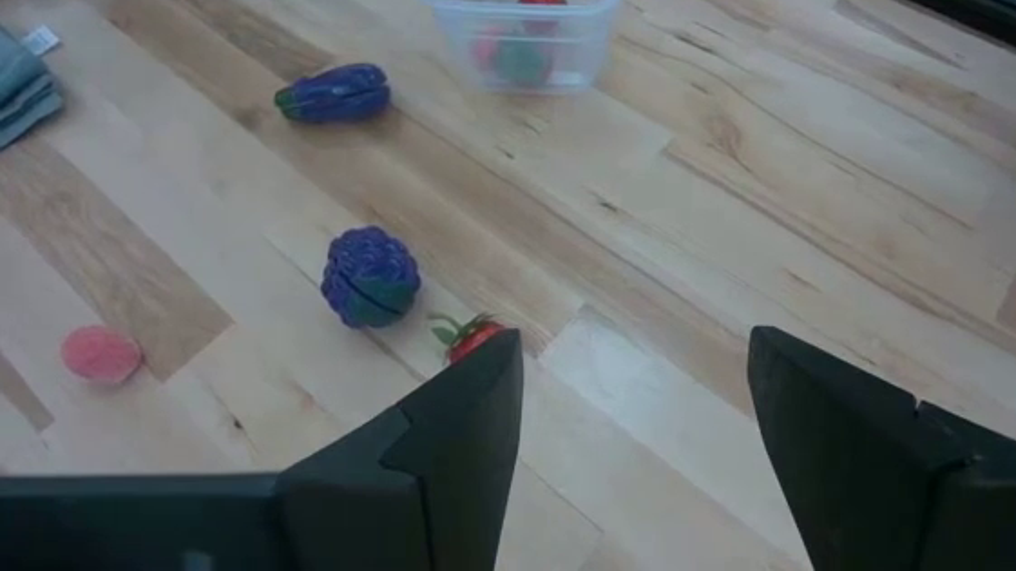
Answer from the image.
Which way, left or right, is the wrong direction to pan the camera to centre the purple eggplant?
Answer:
right
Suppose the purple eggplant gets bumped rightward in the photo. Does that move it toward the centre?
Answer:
yes
